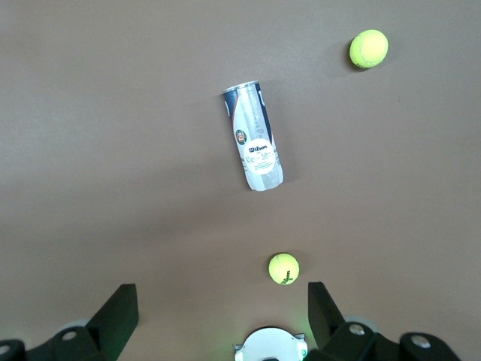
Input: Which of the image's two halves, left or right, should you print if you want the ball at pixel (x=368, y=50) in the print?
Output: right
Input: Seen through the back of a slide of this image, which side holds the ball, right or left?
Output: left
